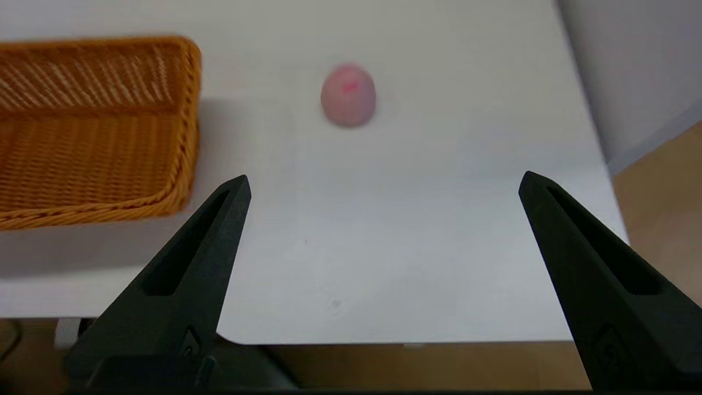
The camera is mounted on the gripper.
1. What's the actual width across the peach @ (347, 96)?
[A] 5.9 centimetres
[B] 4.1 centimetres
A
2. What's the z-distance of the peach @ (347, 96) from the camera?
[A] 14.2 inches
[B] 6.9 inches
A
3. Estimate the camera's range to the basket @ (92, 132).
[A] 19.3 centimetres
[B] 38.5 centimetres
B
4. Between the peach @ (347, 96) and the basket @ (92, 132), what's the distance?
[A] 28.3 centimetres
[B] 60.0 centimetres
A
